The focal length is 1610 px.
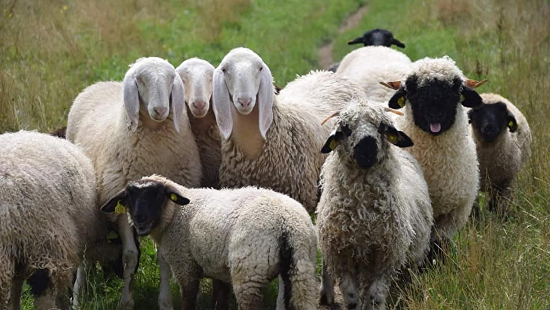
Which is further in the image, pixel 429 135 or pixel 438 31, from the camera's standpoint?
pixel 438 31

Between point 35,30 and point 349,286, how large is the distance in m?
14.7

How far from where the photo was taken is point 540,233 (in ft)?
37.9

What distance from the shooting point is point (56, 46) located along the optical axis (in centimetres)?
2433

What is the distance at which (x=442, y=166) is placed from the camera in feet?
40.2

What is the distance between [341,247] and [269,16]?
26161 mm

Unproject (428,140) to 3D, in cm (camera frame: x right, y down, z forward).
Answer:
(118, -11, 1234)

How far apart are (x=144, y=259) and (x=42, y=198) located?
10.6 ft

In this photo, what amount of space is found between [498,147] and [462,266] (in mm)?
4398

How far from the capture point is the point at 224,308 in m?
11.5

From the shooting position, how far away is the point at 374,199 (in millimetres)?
10273

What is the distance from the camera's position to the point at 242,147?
41.5 feet

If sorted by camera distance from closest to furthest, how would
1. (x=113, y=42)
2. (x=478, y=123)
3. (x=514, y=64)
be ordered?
(x=478, y=123), (x=514, y=64), (x=113, y=42)

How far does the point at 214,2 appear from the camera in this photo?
34.2 metres

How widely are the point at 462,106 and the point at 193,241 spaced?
3039 mm

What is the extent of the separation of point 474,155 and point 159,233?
281cm

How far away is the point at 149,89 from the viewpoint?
12133 millimetres

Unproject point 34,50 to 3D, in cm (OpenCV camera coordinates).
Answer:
(-347, -151, 2317)

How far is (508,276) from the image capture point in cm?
999

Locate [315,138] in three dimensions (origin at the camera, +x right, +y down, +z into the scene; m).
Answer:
(0.33, -0.13, 13.10)

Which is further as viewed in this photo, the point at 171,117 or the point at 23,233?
the point at 171,117

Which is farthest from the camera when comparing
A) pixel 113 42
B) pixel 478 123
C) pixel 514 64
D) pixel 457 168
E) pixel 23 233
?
pixel 113 42
